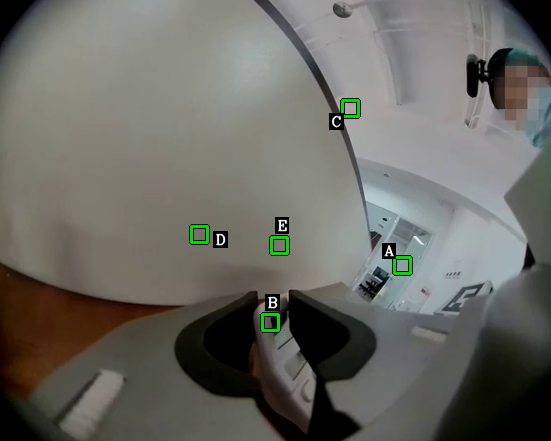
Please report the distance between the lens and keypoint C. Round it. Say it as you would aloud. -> Two hundred twenty-eight centimetres.
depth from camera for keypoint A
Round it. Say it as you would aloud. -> Two hundred ninety centimetres.
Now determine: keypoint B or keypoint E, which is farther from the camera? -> Keypoint E.
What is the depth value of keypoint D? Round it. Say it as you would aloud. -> Ten centimetres.
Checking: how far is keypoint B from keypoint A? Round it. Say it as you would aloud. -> Four hundred fifty-three centimetres.
